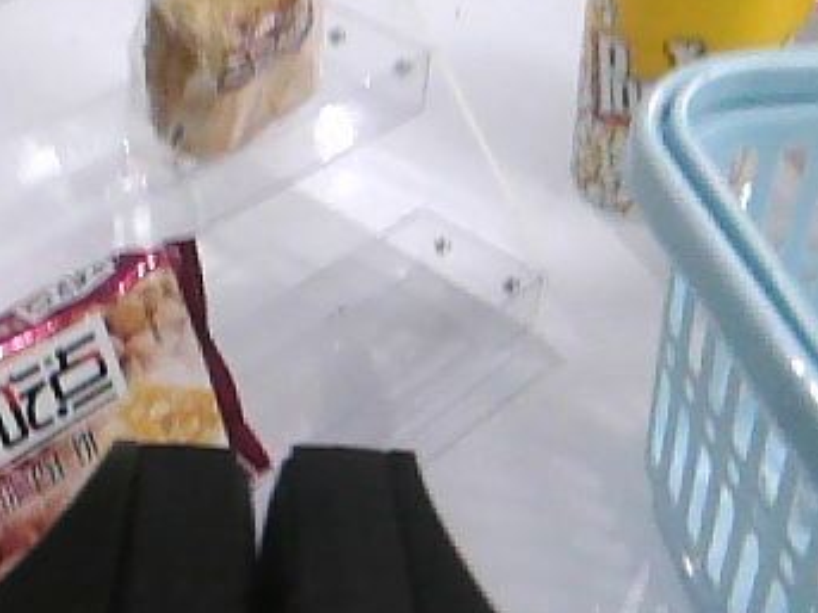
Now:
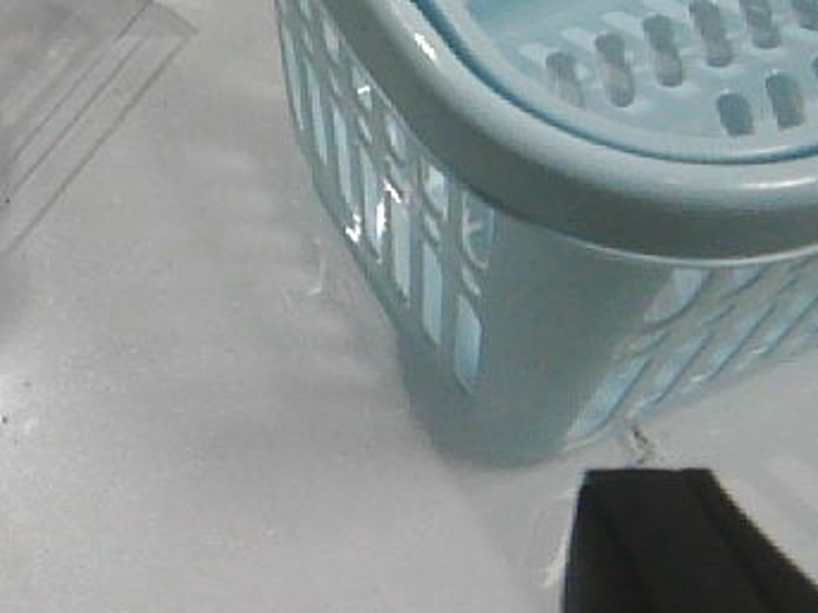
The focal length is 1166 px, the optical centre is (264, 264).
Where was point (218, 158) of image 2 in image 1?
[568, 471]
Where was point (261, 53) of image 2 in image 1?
[618, 392]
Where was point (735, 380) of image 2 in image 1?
out of view
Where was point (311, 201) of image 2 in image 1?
[648, 529]
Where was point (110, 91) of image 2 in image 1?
[482, 394]
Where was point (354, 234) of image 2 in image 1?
[689, 562]
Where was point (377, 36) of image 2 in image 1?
[789, 396]
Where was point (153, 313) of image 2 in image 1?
[494, 589]
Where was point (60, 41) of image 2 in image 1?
[446, 344]
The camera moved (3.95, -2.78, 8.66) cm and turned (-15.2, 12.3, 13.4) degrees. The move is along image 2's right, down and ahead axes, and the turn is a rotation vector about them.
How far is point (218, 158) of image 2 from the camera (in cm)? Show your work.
In image 1: (568, 471)
Lens distortion: small
Without the rotation = (568, 471) rotated by (15.2, -12.3, -13.4) degrees = (313, 115)
Shift in x = 313 - 218 = 95 px
Pixels from centre = 313 - 264 = 49 px
Depth = (focal length * move right - pixels from centre * move ahead) / shift = (1166 * 3.95 - 49 * 8.66) / 95 = (4605.7 - 424.34) / 95 = 4181.36 / 95 = 44.0 cm
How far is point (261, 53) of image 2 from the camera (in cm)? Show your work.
In image 1: (618, 392)
Lens distortion: small
Without the rotation = (618, 392) rotated by (15.2, -12.3, -13.4) degrees = (345, 29)
Shift in x = 345 - 261 = 84 px
Pixels from centre = 345 - 264 = 81 px
Depth = (focal length * move right - pixels from centre * move ahead) / shift = (1166 * 3.95 - 81 * 8.66) / 84 = (4605.7 - 701.46) / 84 = 3904.24 / 84 = 46.5 cm
